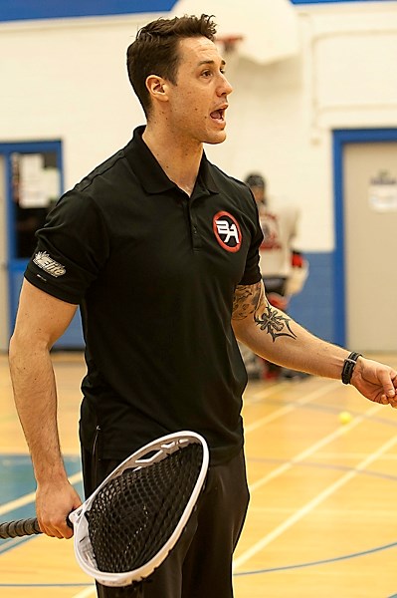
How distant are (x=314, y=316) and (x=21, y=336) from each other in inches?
519

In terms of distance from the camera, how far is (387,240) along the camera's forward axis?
1609 cm

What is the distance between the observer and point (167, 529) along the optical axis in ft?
9.16

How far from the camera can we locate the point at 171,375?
3287 mm

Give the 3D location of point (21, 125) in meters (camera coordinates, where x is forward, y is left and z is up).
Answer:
(17.28, 2.58, 2.53)

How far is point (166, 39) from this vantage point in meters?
3.29

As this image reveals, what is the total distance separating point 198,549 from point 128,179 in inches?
42.0

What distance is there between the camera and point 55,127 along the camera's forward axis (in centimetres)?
1714

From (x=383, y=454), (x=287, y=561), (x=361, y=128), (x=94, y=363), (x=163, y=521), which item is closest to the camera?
(x=163, y=521)

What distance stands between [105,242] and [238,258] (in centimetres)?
44

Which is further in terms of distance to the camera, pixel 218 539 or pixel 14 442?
pixel 14 442

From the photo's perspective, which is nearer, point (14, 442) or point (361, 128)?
point (14, 442)

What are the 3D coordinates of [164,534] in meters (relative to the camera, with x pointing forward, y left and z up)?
(2.78, 0.08, -0.55)

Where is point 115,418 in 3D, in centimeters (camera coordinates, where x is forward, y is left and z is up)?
(329, 23, -33)

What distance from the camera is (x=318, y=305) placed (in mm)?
16188

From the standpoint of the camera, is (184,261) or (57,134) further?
(57,134)

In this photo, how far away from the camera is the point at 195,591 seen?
3.43 metres

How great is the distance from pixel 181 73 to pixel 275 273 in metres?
10.2

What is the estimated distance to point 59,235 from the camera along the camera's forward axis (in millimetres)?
3158

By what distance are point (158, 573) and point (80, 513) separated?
30 cm

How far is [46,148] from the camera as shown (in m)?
17.2

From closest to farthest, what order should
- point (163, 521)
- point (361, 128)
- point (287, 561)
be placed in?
point (163, 521) < point (287, 561) < point (361, 128)

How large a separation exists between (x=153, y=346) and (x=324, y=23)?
13.4 m
